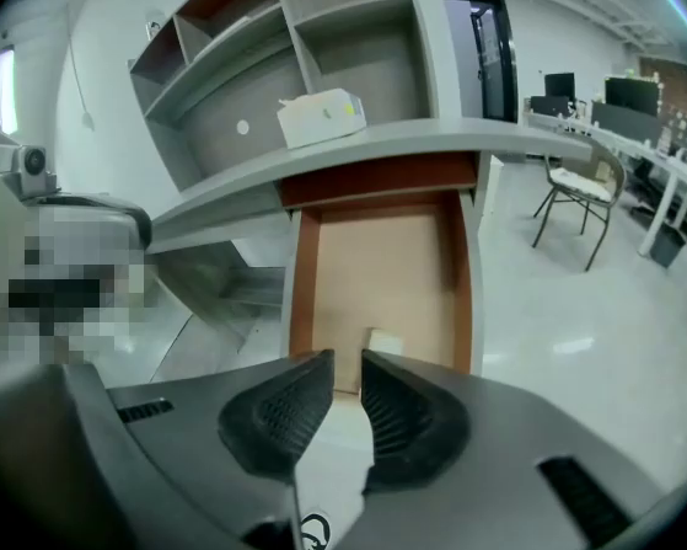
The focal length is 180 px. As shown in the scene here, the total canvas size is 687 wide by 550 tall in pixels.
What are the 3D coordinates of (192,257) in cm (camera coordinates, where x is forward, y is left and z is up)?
(57.4, 56.1, 5.5)

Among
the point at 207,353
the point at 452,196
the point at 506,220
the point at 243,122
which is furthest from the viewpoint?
the point at 506,220

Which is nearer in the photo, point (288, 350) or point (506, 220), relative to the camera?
point (288, 350)

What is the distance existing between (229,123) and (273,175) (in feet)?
1.997

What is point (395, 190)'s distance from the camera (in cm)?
15.8

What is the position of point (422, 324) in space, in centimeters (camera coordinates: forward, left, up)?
(19.5, -8.7, -5.5)

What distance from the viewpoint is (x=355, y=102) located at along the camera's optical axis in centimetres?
18.4

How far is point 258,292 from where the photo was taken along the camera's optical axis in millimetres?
675

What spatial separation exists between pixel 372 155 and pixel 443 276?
0.153 m

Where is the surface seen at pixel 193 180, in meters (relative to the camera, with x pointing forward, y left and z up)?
(0.562, 0.600, 0.366)

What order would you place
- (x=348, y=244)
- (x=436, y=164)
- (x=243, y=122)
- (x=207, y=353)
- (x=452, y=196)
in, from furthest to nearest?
(x=207, y=353)
(x=243, y=122)
(x=348, y=244)
(x=452, y=196)
(x=436, y=164)

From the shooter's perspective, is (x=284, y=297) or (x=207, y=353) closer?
(x=284, y=297)

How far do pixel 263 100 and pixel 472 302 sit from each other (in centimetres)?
67.3

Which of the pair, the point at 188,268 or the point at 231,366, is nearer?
the point at 188,268

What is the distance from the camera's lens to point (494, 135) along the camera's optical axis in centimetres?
7.8

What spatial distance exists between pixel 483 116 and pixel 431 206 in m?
4.258

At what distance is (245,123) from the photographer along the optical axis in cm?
43.6

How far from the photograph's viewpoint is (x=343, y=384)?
205mm

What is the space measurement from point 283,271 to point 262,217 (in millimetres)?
471

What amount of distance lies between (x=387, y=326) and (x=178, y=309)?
33.07 inches

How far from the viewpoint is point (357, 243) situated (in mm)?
228

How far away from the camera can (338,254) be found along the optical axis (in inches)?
9.10

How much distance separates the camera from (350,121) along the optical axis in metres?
0.163
